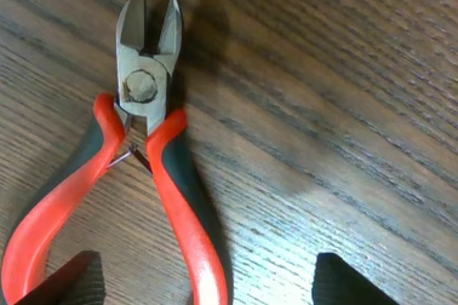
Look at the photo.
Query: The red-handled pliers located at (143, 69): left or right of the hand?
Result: Left.
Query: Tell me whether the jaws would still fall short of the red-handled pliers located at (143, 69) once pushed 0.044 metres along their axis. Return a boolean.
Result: False
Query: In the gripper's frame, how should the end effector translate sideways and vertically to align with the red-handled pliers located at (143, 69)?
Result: 0.015 metres to the left and 0.044 metres up.
